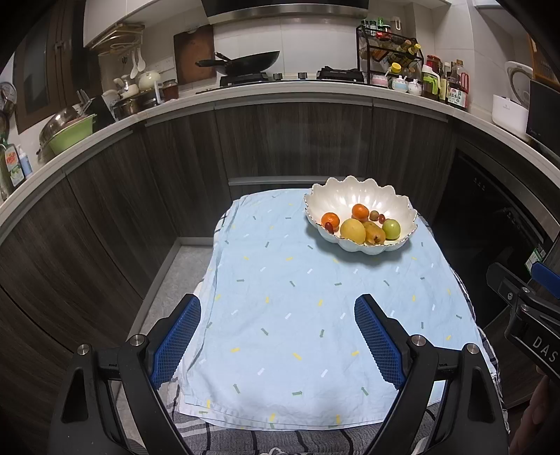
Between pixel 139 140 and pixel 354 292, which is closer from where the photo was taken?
pixel 354 292

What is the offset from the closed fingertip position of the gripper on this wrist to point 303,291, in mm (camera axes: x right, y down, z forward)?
(50, 67, 269)

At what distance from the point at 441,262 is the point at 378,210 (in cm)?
23.3

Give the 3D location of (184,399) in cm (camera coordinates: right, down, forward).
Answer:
(-14.2, 24.8, 23.9)

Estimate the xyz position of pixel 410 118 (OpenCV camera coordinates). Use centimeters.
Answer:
(51.4, -46.1, 61.9)

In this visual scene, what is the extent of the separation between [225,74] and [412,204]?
1.09m

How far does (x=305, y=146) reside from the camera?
2.532 feet

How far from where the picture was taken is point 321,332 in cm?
33.1

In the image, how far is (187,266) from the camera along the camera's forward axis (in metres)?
1.11

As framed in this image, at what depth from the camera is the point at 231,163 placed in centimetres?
84.6

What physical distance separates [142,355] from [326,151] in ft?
2.78

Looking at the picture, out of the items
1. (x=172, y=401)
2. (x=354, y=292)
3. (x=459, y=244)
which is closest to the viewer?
(x=172, y=401)

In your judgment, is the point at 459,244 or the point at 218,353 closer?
the point at 218,353

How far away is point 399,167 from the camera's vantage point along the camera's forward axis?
76.9 cm

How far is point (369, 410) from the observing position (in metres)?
0.22

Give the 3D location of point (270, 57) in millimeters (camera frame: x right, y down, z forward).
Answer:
(-33, -819, 723)

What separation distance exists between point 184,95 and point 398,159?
4.199 ft

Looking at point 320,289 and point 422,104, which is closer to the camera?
point 320,289

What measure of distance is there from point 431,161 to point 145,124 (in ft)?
4.14

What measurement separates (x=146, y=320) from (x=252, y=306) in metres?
0.80

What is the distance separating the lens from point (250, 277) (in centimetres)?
42.9

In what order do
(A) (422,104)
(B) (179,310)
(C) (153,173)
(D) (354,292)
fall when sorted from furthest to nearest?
(C) (153,173) → (A) (422,104) → (D) (354,292) → (B) (179,310)

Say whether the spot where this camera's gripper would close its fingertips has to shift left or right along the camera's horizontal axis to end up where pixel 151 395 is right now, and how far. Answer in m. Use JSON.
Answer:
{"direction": "left", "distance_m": 0.038}

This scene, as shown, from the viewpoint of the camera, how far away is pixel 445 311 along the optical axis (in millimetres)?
312

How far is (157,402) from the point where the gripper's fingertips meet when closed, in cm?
9.6

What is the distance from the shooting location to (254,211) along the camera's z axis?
0.59 m

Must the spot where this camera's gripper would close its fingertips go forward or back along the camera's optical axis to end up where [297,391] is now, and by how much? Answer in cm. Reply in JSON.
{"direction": "forward", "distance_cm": 12.7}
